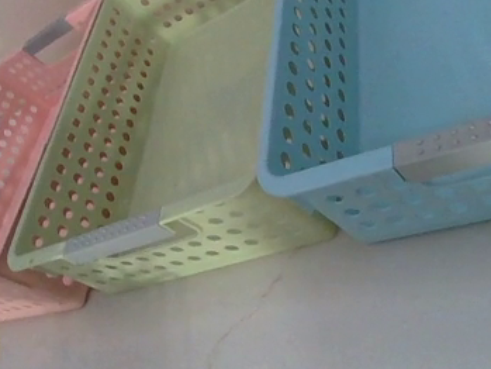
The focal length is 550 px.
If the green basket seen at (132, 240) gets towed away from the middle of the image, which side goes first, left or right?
left
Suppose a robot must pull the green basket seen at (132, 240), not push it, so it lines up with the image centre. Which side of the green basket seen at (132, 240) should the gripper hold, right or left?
right
